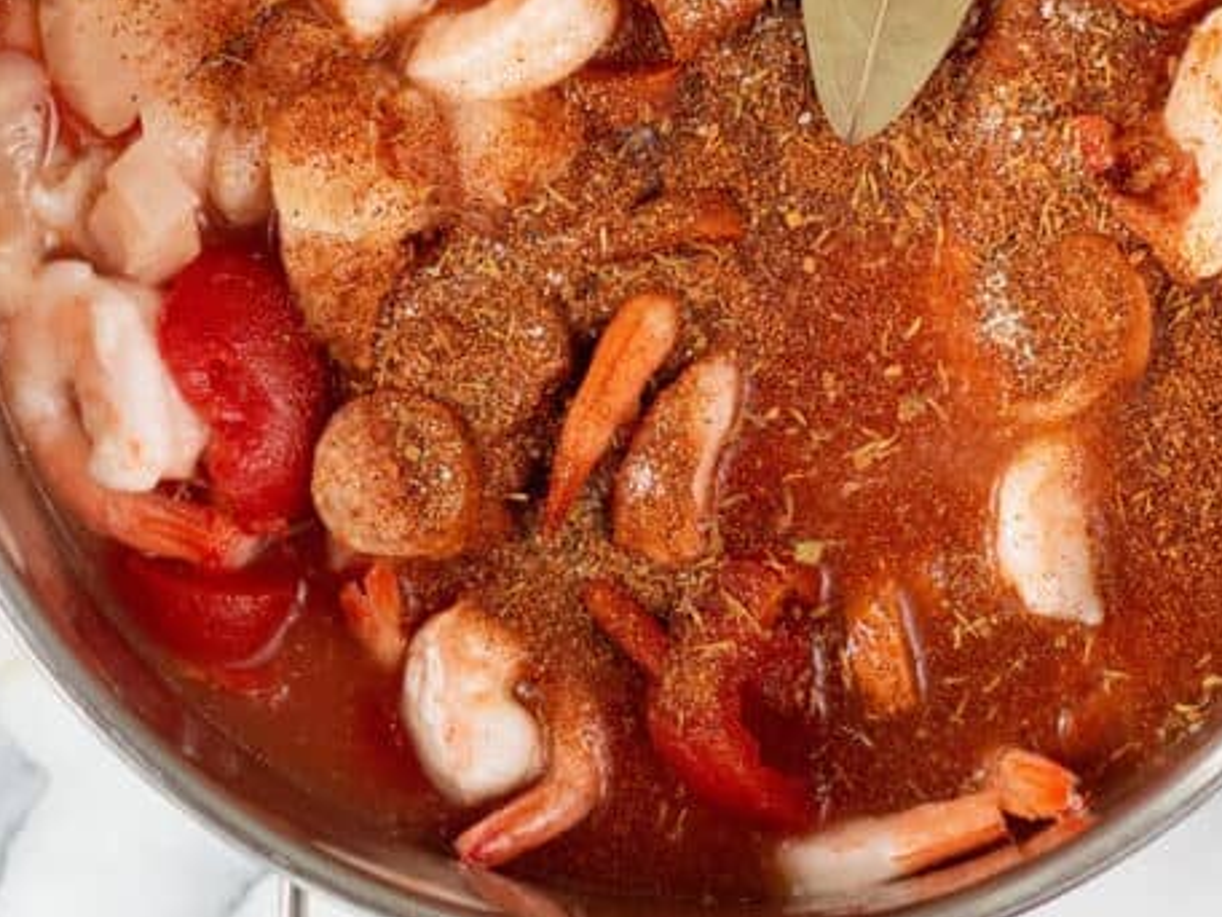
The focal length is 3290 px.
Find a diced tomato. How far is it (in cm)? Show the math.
Location: (247, 379)
Edges: (215, 245), (282, 529)
Span in the image = √((282 − 215)² + (529 − 245)²) = 292 px
True span ≈ 5.0 cm
Depth = focal length × true span ÷ span in the image = 3290 × 5.0 ÷ 292 = 56.3 cm
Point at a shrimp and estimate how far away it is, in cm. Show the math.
Location: (108, 416)
Edges: (38, 277), (186, 559)
Span in the image = √((186 − 38)² + (559 − 277)²) = 318 px
True span ≈ 5.5 cm
Depth = focal length × true span ÷ span in the image = 3290 × 5.5 ÷ 318 = 56.9 cm
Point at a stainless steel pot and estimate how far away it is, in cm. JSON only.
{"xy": [30, 521], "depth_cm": 57.4}
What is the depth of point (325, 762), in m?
0.581
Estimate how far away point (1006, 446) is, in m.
0.573
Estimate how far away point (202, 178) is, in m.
0.567
